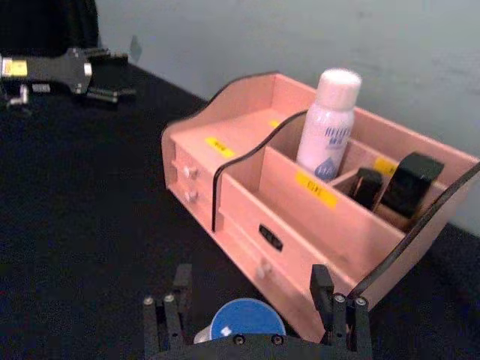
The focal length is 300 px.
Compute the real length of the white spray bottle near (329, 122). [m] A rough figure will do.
0.10m
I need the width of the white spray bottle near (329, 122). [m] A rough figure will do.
0.04m
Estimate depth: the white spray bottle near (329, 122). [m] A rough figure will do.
0.26m
